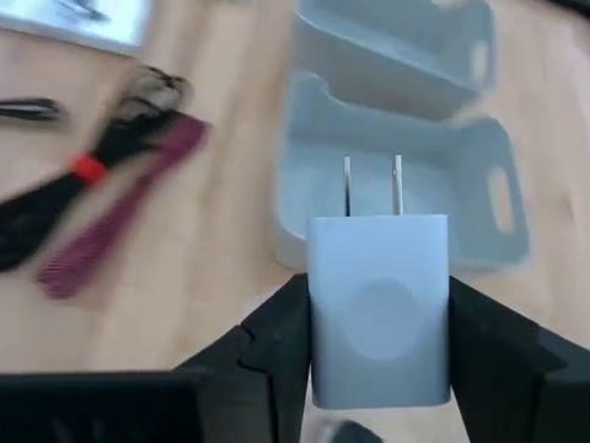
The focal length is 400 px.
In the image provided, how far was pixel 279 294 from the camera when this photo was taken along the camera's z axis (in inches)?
3.62

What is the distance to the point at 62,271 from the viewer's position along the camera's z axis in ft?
0.926

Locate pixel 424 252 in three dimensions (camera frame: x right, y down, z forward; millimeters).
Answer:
(29, 7, 86)

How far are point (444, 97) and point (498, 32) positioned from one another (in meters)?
0.247

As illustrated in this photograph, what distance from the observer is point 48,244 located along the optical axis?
287 millimetres

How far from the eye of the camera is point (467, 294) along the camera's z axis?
8.5cm

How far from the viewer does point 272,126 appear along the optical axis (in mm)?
363

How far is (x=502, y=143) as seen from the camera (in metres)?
0.322

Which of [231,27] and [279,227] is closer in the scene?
[279,227]

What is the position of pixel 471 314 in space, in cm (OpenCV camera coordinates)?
(3.5, 1.8, 7.5)

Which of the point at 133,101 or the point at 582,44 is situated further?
the point at 582,44

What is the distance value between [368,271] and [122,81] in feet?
1.083

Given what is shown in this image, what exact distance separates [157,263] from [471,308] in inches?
10.13

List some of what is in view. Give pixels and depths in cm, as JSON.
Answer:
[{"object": "small white block", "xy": [379, 307], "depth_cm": 8.6}]

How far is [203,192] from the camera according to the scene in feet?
1.068

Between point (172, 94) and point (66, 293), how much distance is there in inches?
7.05

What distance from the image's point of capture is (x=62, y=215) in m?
0.294

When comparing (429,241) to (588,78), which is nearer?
(429,241)
